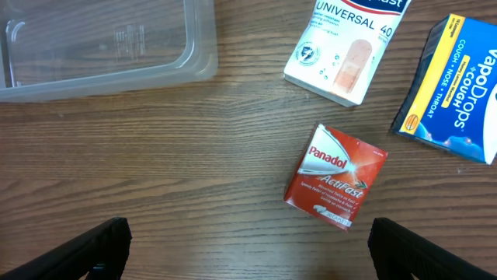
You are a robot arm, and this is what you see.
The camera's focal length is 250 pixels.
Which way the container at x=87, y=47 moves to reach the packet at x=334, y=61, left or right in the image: right.
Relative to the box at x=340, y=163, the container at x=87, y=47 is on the left in the image.
